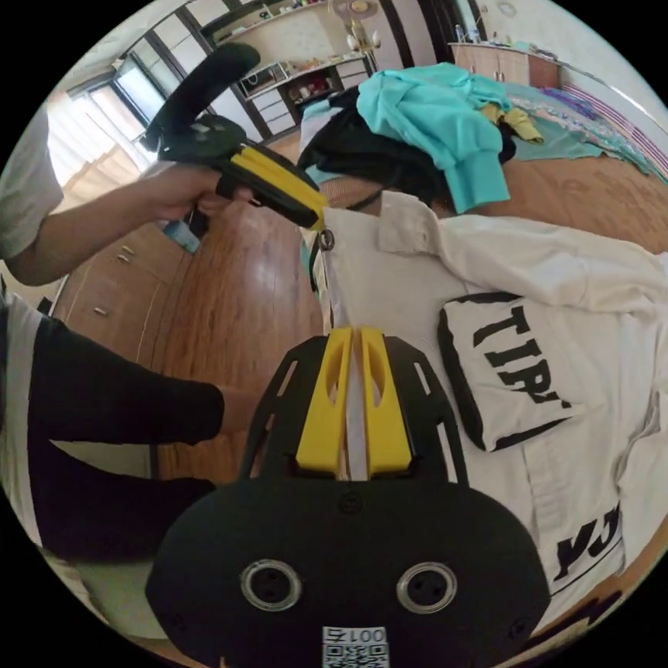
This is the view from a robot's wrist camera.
**Question:** Order pixel (399, 150) and pixel (328, 422) by distance to the camera: which is closest?
**Answer:** Pixel (328, 422)

**Question:** Who's closer to the camera, pixel (423, 307) or pixel (413, 406)?
**Answer:** Pixel (413, 406)

**Question:** What's nearer the camera in this picture, pixel (499, 185) or pixel (473, 361)?
**Answer:** Pixel (473, 361)

**Question:** distance camera pixel (507, 343)
I need it in inches.
**Answer:** Approx. 6.7 inches

**Question:** In three-dimensional space, how far apart are pixel (413, 406) and pixel (507, 343) (inches)?
**Answer:** Approx. 6.7 inches

